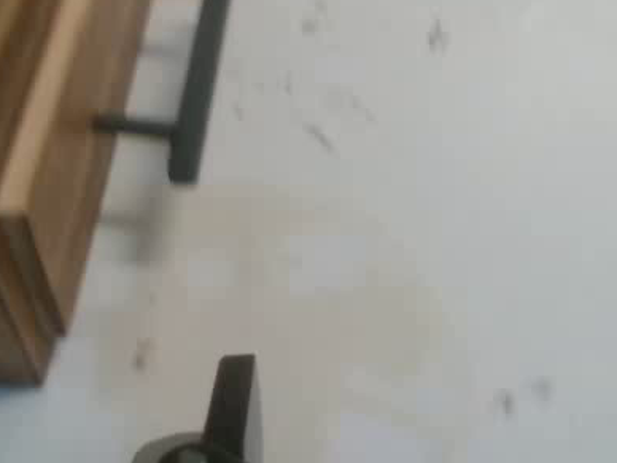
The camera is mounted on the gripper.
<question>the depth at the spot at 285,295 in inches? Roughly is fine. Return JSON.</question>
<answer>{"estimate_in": 19}</answer>
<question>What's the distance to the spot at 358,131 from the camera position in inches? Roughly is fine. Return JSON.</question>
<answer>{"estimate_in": 22}</answer>
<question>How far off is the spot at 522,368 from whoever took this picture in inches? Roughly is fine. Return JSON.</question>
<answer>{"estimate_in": 19}</answer>
